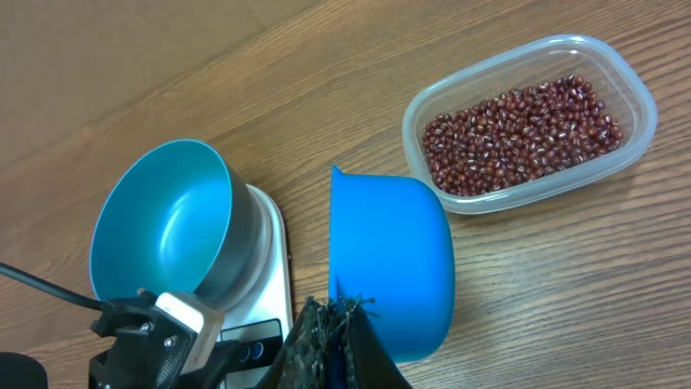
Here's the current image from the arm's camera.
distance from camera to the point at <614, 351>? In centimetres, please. 23.9cm
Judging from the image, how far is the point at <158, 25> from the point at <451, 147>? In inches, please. 17.8in
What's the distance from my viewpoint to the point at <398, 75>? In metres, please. 0.398m
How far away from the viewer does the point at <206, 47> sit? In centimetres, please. 53.5cm
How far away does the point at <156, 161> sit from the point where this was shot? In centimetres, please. 35.5cm
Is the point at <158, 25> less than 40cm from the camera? no
